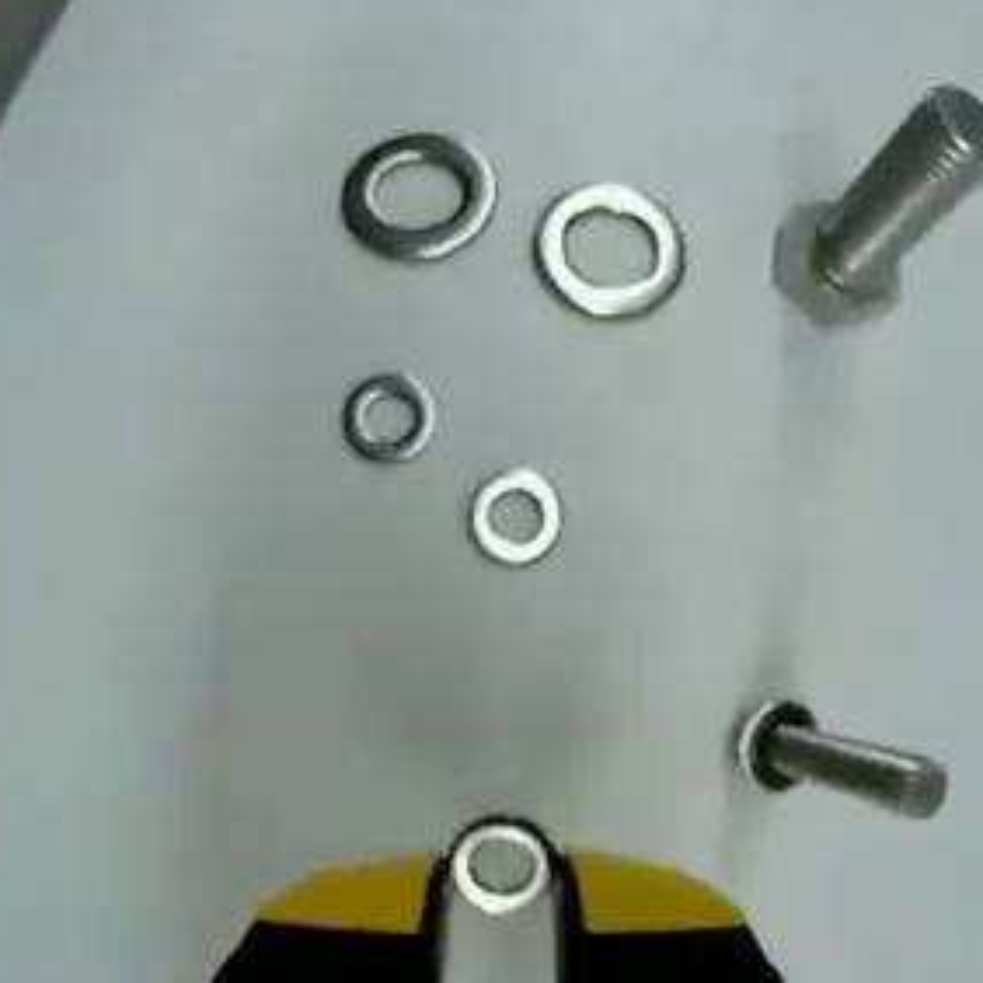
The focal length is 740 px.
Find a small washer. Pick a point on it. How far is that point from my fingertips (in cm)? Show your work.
Where the fingertips would meet: pixel (501, 869), depth: about 12.5 cm
Small washer: pixel (517, 482), depth: about 15.1 cm
Forward = object depth - fingertip depth = 15.1 - 12.5 = 2.6 cm
Right of the fingertips: about 0.4 cm
Down from the fingertips: about -7.2 cm
Distance = sqrt(forward^2 + right^2 + down^2) = sqrt(2.6^2 + 0.4^2 + (-7.2)^2) = 7.7 cm
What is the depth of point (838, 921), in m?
0.138
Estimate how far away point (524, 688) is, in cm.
14.5
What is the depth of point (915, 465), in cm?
15.3
